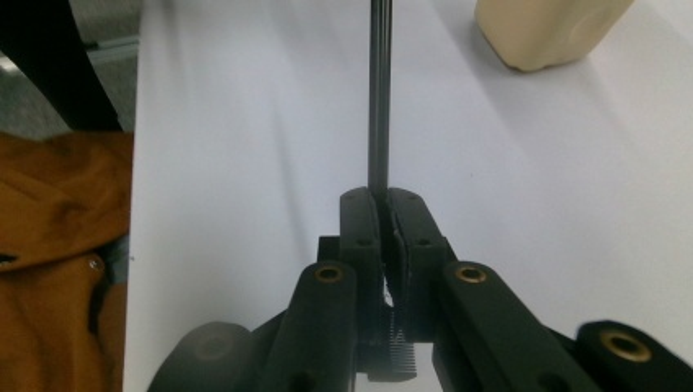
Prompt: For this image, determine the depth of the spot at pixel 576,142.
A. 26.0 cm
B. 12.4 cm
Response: A

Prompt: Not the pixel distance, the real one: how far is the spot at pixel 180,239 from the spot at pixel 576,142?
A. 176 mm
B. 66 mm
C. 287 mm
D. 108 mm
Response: C

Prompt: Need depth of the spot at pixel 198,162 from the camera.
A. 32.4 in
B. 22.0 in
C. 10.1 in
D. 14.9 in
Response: C

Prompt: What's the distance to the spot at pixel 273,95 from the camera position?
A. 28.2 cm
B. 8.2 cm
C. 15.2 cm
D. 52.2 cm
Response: A

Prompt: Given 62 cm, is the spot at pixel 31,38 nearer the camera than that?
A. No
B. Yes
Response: B

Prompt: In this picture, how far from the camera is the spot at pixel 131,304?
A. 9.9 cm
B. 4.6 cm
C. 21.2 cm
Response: C

